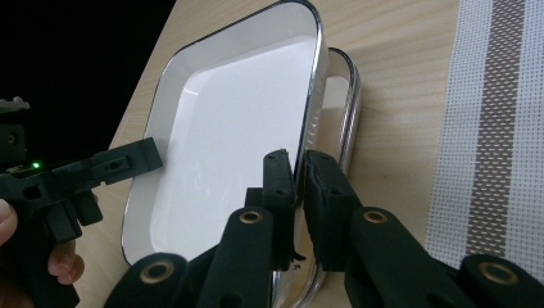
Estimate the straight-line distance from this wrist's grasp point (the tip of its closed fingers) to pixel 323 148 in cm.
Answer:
5.8

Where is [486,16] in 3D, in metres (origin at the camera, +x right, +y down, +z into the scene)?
(0.105, -0.067, 0.135)

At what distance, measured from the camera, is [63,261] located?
193mm

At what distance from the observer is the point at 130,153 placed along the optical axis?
0.622ft

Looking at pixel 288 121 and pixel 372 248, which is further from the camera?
pixel 288 121

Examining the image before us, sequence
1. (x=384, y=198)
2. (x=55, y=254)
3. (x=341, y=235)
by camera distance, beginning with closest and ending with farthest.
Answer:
(x=341, y=235)
(x=384, y=198)
(x=55, y=254)

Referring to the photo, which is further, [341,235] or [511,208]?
[511,208]

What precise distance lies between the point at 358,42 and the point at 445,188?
0.366ft

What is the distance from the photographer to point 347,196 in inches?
2.85

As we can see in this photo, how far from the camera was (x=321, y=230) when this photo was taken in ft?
0.245

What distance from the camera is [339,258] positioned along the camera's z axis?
0.247 feet

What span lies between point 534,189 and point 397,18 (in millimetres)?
121

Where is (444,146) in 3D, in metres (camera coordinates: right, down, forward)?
(0.079, -0.003, 0.126)

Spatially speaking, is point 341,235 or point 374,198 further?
point 374,198

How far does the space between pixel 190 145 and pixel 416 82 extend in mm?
154

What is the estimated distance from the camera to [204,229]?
0.574 ft

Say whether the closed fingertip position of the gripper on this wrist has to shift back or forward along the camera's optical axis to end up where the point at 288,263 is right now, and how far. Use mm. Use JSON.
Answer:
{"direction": "back", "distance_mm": 35}

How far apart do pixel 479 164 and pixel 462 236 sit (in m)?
0.031

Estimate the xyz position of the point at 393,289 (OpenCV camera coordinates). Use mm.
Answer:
(21, 23, 47)

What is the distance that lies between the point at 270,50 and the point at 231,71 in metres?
0.036

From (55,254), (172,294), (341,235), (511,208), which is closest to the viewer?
(172,294)

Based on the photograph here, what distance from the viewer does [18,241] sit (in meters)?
0.186

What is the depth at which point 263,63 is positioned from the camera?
0.187 m

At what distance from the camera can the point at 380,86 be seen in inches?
6.36

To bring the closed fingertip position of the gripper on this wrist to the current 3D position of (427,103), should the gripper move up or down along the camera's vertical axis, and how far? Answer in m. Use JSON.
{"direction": "up", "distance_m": 0.032}

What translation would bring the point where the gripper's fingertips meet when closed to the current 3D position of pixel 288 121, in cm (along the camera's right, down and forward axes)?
(0.0, -2.5, 4.4)

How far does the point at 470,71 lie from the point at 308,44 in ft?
0.275
